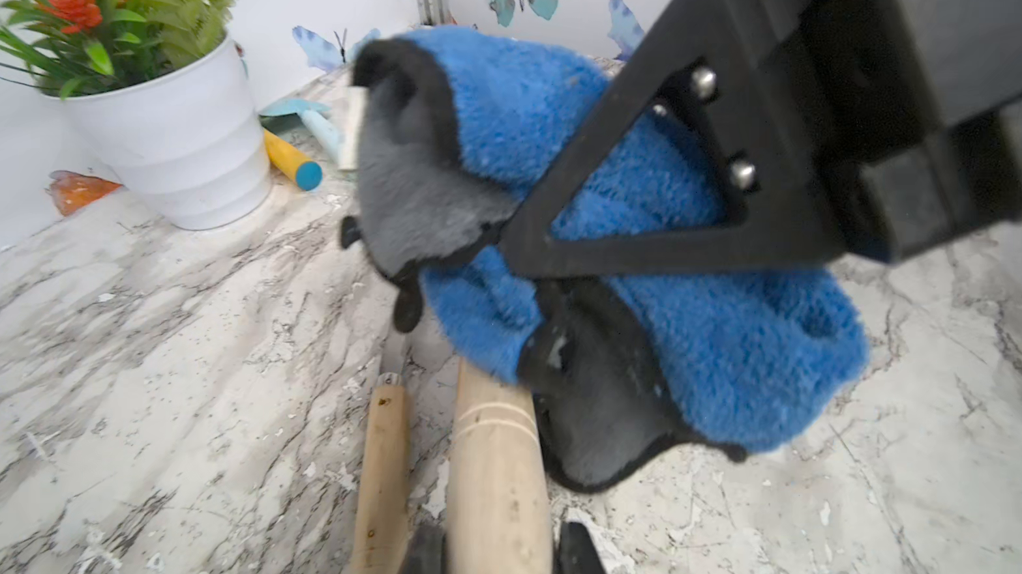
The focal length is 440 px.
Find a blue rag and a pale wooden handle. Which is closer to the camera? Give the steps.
Blue rag: at (758, 339), depth ≈ 9.9 cm
Pale wooden handle: at (497, 545), depth ≈ 7.5 cm
Comparison: 7.5 < 9.9
Closer to the camera: pale wooden handle
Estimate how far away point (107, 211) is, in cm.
40.5
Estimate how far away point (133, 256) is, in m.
0.358
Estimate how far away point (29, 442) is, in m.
0.256
